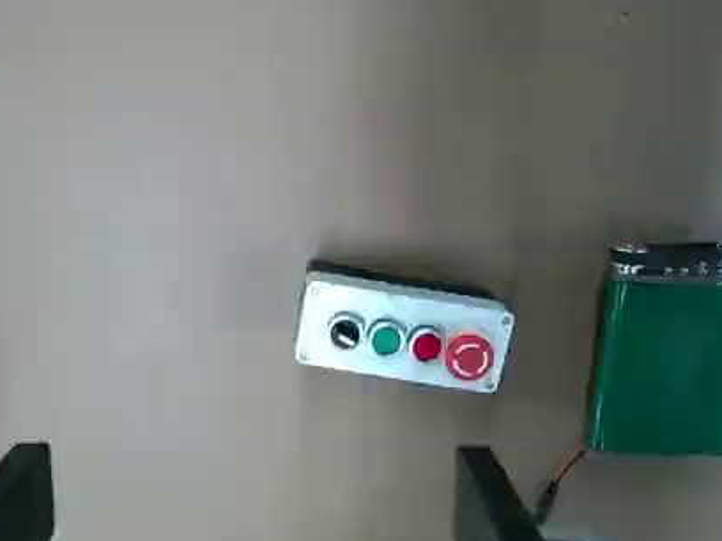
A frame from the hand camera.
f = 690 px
Point (114,260) is at a depth of 23.4 in.
Point (706,287) is at a depth of 23.0 in.
Point (623,278) is at a depth of 22.7 in.
Point (491,464) is at a depth of 5.9 in.
